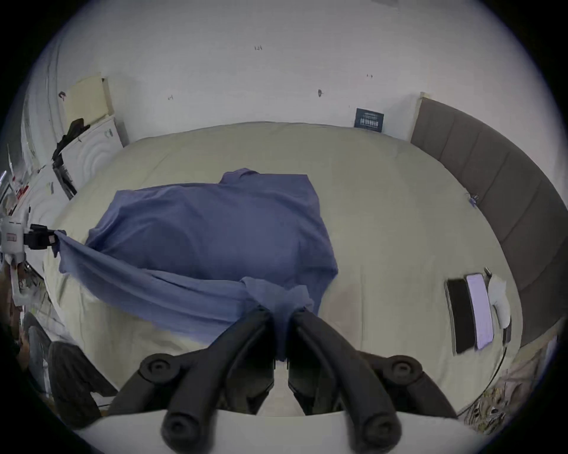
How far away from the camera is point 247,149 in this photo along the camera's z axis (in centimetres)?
52.6

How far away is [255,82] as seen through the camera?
0.705 m

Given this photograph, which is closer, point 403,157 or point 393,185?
point 393,185

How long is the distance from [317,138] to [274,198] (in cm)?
48.5

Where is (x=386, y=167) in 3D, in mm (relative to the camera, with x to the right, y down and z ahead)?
(326, -192, 448)

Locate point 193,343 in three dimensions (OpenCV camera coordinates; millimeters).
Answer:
(-109, 139, 150)

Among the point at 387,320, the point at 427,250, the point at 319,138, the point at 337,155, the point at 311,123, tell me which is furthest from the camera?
the point at 311,123

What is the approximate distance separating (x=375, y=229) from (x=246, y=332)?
0.953ft

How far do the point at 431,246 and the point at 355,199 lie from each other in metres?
0.195

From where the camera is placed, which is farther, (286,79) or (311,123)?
(311,123)

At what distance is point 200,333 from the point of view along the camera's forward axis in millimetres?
149

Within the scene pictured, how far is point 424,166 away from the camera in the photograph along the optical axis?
1.521 ft

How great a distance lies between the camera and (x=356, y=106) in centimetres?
74.3

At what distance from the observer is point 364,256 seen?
24.9 cm

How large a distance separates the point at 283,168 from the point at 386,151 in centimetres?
44.5

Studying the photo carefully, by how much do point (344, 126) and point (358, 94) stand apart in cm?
21.9

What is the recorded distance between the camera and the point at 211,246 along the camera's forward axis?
8.42 inches

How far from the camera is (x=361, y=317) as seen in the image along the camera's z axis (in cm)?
18.9

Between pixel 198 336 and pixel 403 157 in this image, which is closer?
pixel 198 336

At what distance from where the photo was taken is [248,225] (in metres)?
0.235

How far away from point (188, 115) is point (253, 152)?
82.1 cm

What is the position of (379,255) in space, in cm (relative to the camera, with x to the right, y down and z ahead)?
(16.0, 4.6, 24.9)

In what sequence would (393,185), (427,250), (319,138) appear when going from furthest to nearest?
(319,138) → (393,185) → (427,250)
